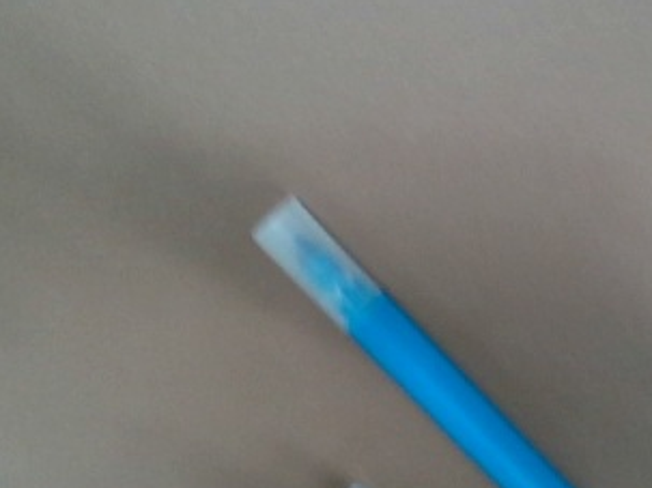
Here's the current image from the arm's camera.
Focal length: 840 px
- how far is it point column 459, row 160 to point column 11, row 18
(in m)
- 0.121 m.
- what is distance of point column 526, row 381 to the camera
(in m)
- 0.233 m.
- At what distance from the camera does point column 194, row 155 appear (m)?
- 0.233 m.
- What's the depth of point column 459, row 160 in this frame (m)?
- 0.222 m.
